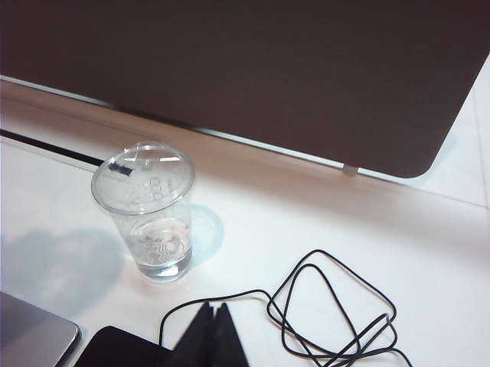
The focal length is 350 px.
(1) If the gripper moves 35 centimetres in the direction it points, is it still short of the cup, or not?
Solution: No
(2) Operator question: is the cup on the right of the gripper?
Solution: No
